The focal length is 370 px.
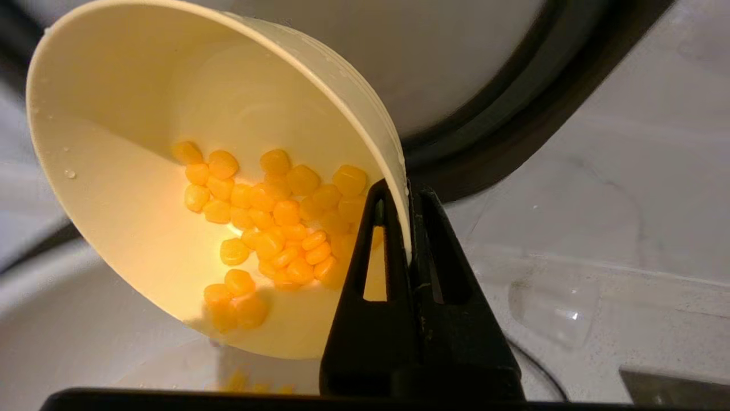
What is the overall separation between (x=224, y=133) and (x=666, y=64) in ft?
1.119

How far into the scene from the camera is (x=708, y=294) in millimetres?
415

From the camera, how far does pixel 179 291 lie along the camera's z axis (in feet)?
0.602

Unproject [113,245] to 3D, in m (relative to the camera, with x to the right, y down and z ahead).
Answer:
(-0.116, 0.018, 0.167)

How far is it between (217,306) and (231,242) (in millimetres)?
34

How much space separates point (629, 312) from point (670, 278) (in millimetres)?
59

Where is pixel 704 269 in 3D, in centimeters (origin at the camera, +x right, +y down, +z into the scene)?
(37.1, 6.8, 39.9)

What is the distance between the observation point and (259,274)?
199mm

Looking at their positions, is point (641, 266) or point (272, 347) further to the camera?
point (641, 266)

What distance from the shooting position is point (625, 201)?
1.210 ft

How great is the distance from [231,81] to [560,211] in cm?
35.3

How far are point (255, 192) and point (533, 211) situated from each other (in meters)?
0.311

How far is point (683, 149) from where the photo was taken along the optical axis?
0.330 meters

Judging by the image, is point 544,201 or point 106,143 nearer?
point 106,143

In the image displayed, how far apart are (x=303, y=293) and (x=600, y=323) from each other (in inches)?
15.30

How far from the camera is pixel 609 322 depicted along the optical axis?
0.421 meters

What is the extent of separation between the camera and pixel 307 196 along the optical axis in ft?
0.588

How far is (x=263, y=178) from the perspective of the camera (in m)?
0.190

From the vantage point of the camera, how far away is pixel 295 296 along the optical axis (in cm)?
19.2

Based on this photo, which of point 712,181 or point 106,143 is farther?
point 712,181

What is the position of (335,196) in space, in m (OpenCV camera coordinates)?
(-0.015, -0.005, 0.173)
